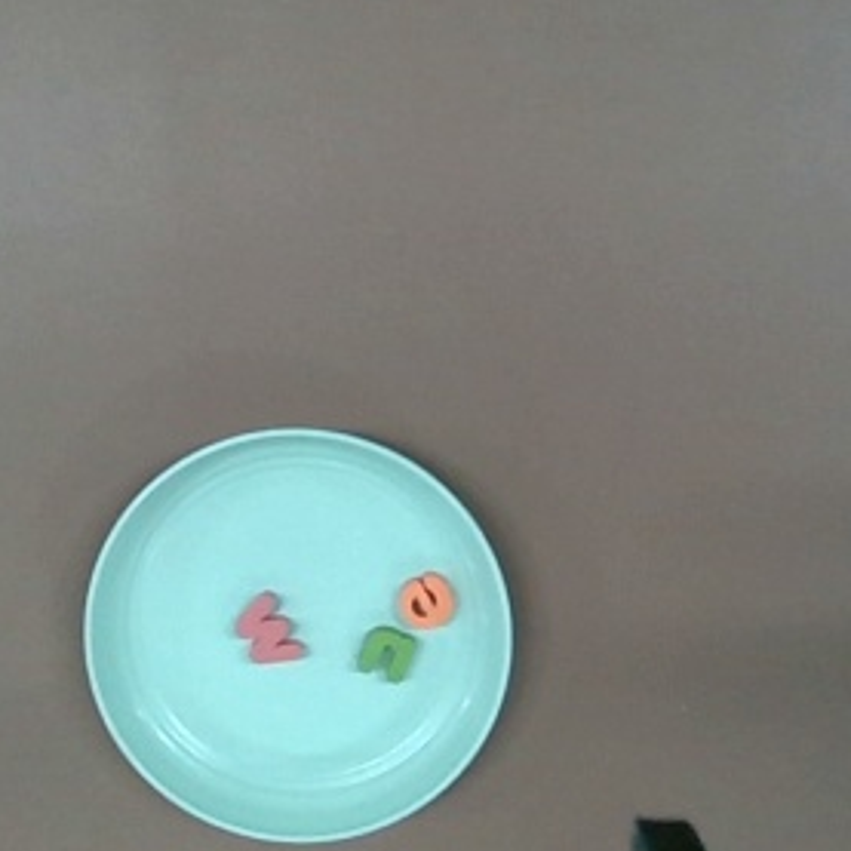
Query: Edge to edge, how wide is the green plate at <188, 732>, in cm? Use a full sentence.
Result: Edge to edge, the green plate at <188, 732> spans 20.0 centimeters.
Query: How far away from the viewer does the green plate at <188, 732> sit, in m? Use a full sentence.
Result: The green plate at <188, 732> sits 0.575 meters from the camera.
